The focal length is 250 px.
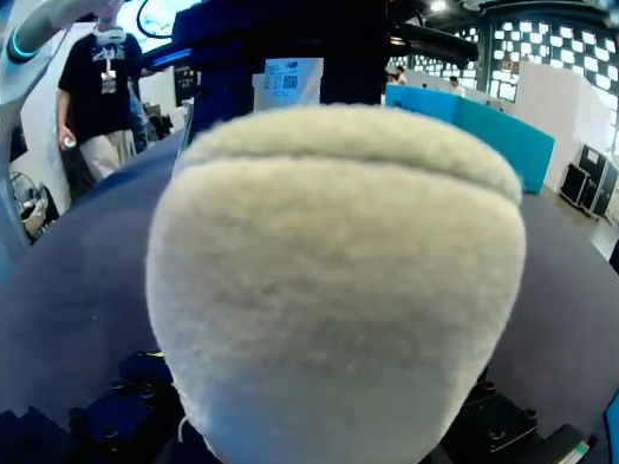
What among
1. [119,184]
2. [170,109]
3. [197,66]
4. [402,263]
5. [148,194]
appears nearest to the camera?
[402,263]

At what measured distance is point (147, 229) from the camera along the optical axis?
0.718ft

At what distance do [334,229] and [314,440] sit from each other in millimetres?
45

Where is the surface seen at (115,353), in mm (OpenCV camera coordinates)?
(-122, 73, 106)

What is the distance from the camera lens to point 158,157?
0.44m

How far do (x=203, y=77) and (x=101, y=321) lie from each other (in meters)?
0.17

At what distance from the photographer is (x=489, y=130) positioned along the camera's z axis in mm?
314

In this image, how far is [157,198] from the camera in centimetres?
27.9

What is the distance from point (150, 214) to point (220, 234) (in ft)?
0.88

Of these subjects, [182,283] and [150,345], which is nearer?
[182,283]

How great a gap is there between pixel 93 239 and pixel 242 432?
286 millimetres

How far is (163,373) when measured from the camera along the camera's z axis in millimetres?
58

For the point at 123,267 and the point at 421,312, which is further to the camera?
the point at 123,267

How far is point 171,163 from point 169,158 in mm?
45

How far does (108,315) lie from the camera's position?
128mm

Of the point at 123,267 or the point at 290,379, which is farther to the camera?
the point at 123,267

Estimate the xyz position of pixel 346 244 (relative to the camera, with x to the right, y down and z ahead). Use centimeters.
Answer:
(0.6, 0.2, 3.7)

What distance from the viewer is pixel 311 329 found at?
0.04 metres

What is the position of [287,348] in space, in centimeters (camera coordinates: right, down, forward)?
(-0.4, 1.9, 3.8)

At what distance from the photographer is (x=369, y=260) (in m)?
0.04

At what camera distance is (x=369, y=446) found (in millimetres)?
40

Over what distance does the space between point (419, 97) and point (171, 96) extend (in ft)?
15.81

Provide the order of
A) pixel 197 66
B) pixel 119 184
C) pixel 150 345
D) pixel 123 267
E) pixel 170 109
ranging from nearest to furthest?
pixel 197 66
pixel 150 345
pixel 123 267
pixel 119 184
pixel 170 109
